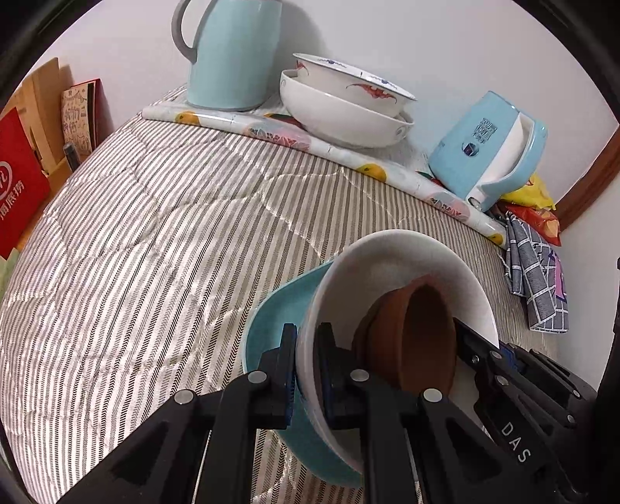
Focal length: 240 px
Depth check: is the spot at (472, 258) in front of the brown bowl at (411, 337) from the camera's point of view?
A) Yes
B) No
B)

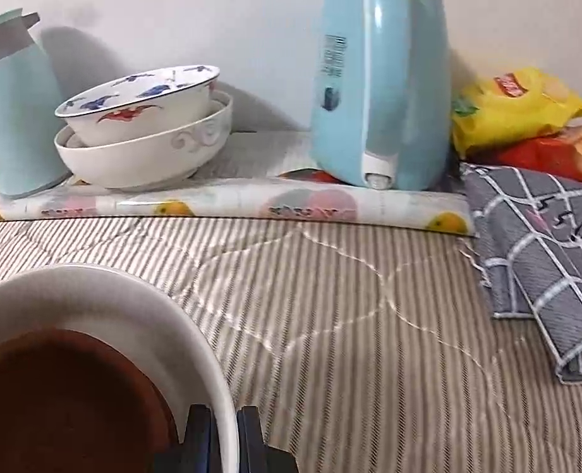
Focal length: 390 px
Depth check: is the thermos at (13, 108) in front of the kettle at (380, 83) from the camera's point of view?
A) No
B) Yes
A)

